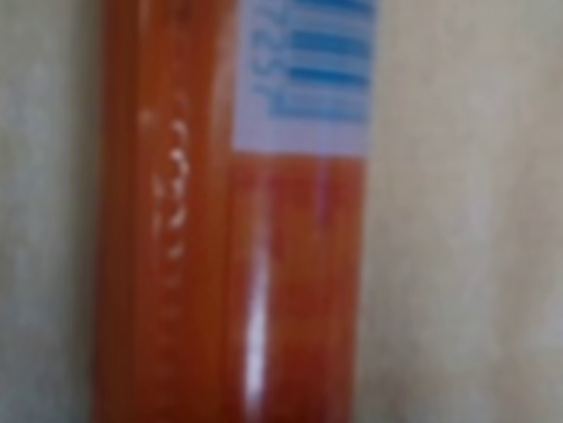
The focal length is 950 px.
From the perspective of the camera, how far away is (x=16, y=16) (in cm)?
10.6

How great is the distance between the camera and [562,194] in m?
0.120

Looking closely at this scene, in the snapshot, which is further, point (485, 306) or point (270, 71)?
point (485, 306)

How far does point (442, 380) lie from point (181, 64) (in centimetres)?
5.4

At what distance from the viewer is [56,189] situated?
108mm

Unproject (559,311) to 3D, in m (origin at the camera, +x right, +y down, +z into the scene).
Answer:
(0.035, 0.013, 0.121)

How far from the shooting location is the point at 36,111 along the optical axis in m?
0.107

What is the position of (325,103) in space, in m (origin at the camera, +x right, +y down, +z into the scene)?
(0.004, -0.010, 0.095)

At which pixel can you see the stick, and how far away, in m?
(225, 291), 0.093 m

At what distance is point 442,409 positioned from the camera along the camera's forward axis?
4.76 inches

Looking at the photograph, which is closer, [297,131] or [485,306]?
[297,131]

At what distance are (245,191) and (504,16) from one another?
4.4cm

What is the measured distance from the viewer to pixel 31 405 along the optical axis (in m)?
0.109

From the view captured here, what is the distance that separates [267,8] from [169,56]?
10mm

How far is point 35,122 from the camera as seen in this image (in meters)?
0.107

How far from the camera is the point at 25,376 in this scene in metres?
0.109

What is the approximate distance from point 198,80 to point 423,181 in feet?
0.123
